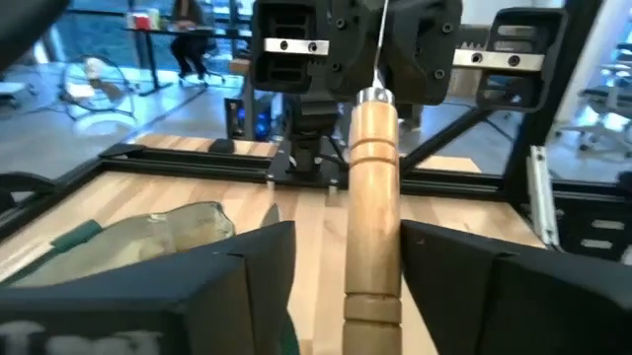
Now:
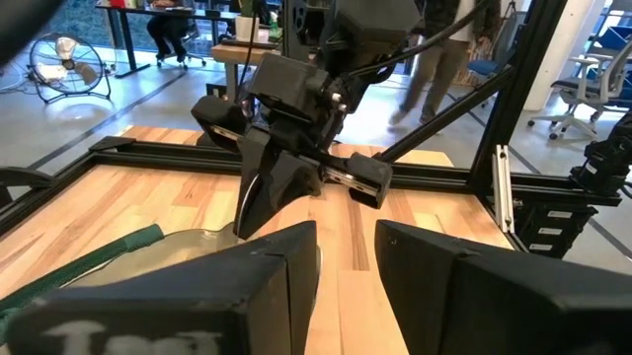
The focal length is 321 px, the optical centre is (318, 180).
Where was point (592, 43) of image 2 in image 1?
[621, 51]
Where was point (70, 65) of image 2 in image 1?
[96, 84]
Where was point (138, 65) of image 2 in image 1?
[161, 84]
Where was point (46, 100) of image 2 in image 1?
[74, 117]
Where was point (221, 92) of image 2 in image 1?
[238, 106]
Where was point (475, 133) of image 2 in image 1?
[499, 145]
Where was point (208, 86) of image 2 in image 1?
[226, 100]
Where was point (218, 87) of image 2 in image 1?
[235, 101]
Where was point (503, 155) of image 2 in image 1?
[540, 157]
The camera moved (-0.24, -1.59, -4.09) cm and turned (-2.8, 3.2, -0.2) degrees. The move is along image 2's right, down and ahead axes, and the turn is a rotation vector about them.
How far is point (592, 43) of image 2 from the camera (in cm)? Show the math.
Same point in image 1: (621, 51)
Lens distortion: small
Without the rotation = (621, 51) rotated by (2.8, -3.2, 0.2) degrees = (595, 40)
Disparity in x = 595 - 592 = 3 px, too small to triangulate
Depth by eye: about 351.5 cm
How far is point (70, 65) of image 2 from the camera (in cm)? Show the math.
Same point in image 1: (96, 84)
Lens distortion: small
Without the rotation = (96, 84) rotated by (2.8, -3.2, 0.2) degrees = (65, 61)
Disparity in x = 65 - 70 = -5 px, too small to triangulate
Depth by eye: about 309.2 cm
